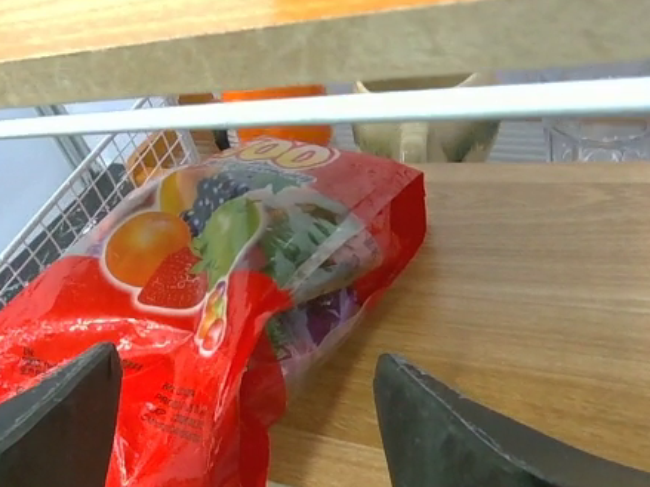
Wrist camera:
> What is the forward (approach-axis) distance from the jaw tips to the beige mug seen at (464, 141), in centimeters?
Roughly 23.3 cm.
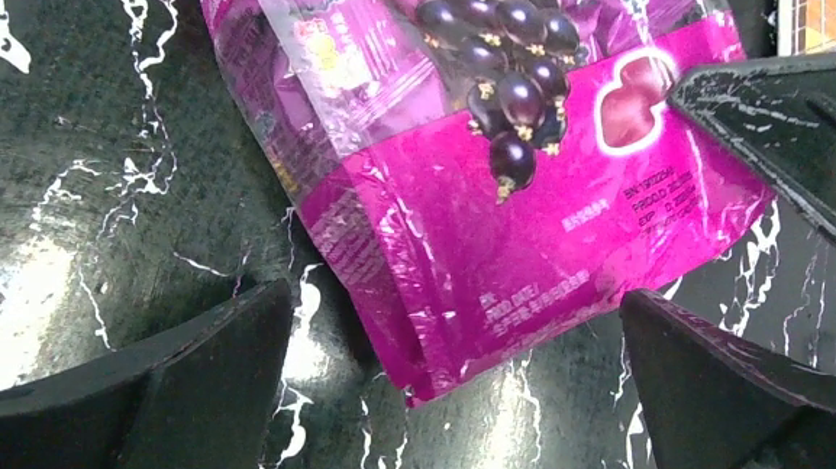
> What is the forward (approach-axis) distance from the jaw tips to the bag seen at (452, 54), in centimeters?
Roughly 4.0 cm.
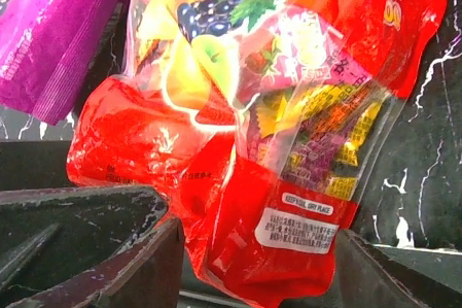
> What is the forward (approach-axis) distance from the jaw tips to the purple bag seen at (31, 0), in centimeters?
Roughly 15.5 cm.
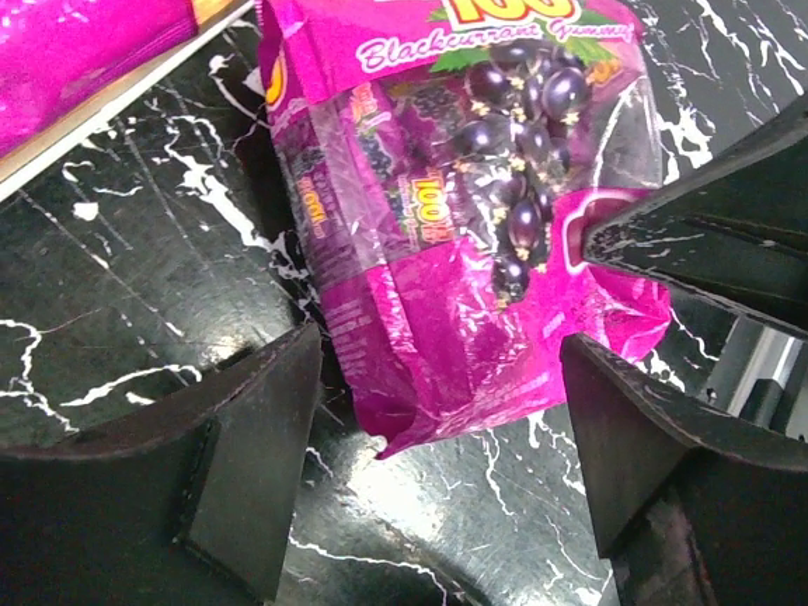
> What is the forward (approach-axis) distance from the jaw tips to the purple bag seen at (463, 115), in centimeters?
Roughly 5.4 cm.
